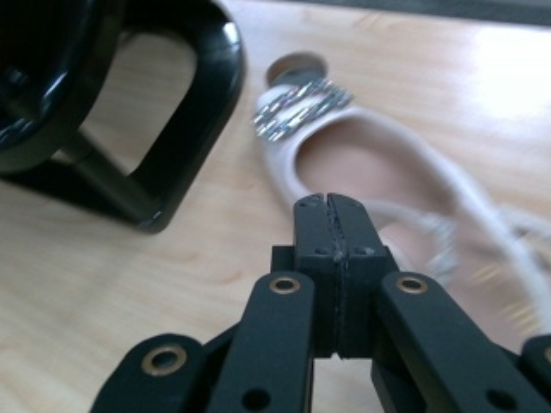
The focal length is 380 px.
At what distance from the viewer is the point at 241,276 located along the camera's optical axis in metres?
0.224

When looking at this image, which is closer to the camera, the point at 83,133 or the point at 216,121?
the point at 83,133

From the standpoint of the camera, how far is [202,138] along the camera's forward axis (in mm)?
270

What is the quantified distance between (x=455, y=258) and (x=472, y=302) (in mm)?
24

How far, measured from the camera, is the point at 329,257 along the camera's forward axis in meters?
0.081

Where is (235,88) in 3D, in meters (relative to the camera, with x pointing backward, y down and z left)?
(-0.292, -0.092, 0.031)

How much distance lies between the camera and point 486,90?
0.818ft

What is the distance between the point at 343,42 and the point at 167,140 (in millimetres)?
162

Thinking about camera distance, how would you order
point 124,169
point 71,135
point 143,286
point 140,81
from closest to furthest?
point 71,135 → point 143,286 → point 124,169 → point 140,81

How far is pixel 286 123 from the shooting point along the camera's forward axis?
233 mm

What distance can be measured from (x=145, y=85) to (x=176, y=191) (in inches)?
5.16

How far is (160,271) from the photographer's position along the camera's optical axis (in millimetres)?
238

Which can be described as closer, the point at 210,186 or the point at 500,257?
the point at 500,257

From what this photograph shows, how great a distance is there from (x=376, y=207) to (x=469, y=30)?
17.4cm

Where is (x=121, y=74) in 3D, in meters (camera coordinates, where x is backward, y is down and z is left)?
(-0.345, -0.119, 0.139)

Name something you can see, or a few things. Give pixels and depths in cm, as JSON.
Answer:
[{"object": "unbranded pale shoe", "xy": [362, 159], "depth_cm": 24.1}]

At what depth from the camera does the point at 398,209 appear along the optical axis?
220 millimetres

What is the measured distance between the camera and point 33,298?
0.249 meters
